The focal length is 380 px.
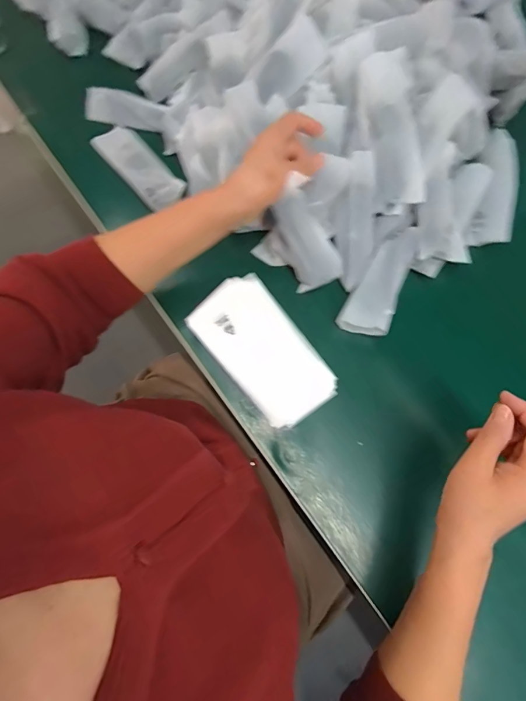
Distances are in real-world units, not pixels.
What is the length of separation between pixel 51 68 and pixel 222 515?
0.709 m

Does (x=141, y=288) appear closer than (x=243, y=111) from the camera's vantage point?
Yes

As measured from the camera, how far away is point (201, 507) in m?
0.274

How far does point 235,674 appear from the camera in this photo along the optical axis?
21.8cm

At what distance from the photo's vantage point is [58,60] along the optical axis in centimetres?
58.0

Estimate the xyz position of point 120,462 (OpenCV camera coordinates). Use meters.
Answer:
(-0.099, 0.077, 0.263)

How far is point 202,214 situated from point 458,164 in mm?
350

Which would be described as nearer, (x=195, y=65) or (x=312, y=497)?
(x=312, y=497)

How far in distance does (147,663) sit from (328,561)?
0.377 m

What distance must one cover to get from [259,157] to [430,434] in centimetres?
37.2

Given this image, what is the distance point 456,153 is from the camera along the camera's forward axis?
483 mm

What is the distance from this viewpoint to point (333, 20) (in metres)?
0.456

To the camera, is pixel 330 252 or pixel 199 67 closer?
pixel 330 252

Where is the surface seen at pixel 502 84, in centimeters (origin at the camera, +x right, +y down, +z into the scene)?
(31.9, -35.4, 50.5)

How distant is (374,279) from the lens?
44.9 centimetres

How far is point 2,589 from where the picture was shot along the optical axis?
0.175m

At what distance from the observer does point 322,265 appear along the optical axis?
1.505 ft

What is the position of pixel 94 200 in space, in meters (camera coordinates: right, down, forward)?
(-0.326, -0.290, 0.736)

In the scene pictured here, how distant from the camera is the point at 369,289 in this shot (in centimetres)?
44.8

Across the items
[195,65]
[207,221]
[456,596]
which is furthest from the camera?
[195,65]

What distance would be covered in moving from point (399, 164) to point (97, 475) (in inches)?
17.39

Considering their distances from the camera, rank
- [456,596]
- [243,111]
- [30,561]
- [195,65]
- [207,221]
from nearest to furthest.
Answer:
[30,561], [456,596], [207,221], [243,111], [195,65]

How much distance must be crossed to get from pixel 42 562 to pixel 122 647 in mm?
59
